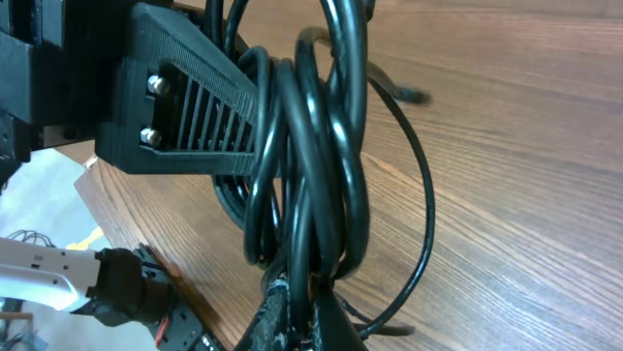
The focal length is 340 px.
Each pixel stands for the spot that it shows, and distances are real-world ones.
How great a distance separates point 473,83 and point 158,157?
551 millimetres

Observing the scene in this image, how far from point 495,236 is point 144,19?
0.44 m

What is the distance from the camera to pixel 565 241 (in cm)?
38.7

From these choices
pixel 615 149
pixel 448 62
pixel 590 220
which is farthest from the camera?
pixel 448 62

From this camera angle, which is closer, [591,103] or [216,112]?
[216,112]

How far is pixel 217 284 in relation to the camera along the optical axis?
546 mm

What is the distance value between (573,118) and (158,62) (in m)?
0.54

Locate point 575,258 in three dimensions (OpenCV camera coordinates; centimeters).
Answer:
(29.8, 9.3, 37.5)

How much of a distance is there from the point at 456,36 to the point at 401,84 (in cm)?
13.9

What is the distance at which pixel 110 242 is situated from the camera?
70.3cm

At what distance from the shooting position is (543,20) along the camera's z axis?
22.00 inches

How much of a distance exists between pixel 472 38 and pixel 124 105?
2.084 feet

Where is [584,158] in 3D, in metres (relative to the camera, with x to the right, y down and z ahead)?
(0.348, -0.021, 0.424)

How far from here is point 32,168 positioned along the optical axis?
308.2cm

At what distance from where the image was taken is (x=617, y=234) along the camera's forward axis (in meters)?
0.37

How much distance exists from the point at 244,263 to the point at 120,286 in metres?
0.18

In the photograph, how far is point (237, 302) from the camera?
51.4 centimetres

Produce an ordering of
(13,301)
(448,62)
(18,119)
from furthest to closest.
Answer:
(13,301) > (448,62) > (18,119)

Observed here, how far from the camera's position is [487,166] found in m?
0.47

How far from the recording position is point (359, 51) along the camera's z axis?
0.09 meters

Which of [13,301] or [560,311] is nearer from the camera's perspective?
[560,311]

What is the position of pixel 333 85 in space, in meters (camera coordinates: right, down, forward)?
(0.006, -0.024, 0.091)

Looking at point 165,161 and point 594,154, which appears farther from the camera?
point 594,154
